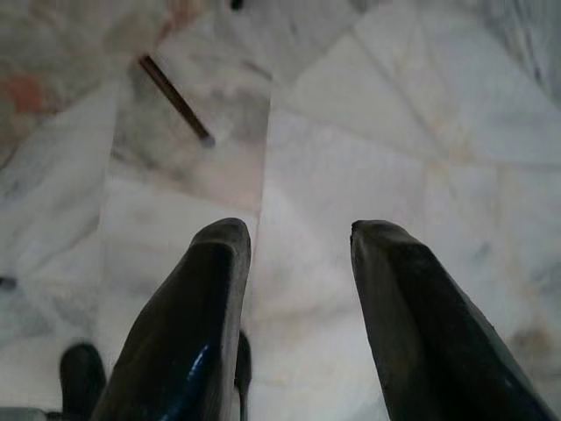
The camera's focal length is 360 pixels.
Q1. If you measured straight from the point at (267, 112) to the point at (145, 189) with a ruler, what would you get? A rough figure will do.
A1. 29 centimetres.

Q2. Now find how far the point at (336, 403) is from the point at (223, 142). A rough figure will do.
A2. 54 centimetres.

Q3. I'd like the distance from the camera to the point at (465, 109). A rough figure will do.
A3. 77 centimetres.

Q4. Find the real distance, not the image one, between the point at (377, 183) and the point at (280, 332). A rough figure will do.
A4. 34 centimetres.

